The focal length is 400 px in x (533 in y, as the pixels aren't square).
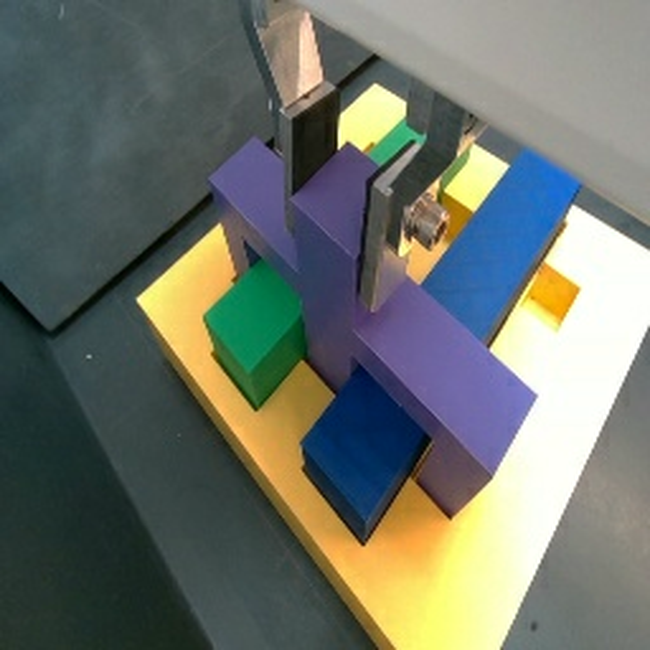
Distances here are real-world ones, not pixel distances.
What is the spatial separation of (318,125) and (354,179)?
19mm

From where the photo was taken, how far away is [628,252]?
0.239 meters

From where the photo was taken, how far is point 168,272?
0.252 meters

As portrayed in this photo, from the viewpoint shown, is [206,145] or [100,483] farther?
[206,145]

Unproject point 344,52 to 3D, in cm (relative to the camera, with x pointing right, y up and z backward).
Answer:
(2.8, 21.9, -41.7)

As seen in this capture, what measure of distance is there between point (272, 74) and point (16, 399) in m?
0.199

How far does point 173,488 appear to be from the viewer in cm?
24.6

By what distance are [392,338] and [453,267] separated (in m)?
0.074

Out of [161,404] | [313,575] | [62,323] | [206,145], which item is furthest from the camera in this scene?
[206,145]

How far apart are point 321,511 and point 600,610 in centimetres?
15.6

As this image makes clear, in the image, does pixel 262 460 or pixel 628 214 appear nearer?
pixel 262 460

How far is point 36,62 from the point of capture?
285 millimetres

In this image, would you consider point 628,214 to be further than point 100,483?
Yes

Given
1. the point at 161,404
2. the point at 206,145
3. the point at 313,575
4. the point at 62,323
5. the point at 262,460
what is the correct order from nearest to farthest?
the point at 262,460 < the point at 313,575 < the point at 161,404 < the point at 62,323 < the point at 206,145

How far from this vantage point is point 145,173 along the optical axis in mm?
324

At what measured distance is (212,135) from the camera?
350 millimetres

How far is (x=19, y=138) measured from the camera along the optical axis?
0.281 metres

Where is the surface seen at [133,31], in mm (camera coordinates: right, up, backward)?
(-147, 178, -314)

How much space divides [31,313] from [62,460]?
0.120m

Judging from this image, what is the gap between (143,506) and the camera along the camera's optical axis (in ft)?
0.795

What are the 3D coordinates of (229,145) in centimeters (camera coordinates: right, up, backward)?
(-7.9, 12.3, -35.9)

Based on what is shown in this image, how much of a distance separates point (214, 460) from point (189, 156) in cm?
20.1

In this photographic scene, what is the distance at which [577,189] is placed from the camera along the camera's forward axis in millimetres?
228
